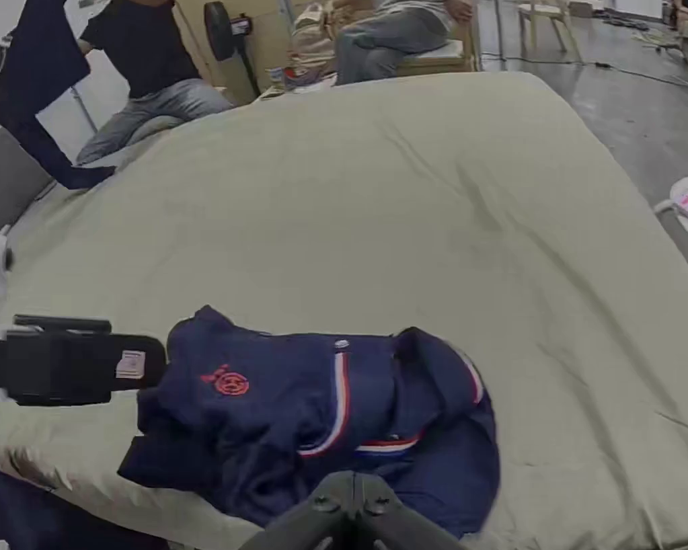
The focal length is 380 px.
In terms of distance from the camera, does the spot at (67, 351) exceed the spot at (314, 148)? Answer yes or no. no
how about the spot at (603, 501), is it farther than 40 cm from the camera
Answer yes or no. no
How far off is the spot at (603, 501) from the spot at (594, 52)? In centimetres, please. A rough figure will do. I'd say 418 cm.
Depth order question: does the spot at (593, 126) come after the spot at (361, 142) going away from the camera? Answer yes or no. yes
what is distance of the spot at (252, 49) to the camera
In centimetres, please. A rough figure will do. Maybe 192 cm.
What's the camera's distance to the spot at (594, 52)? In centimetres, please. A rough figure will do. It's 283 cm away.
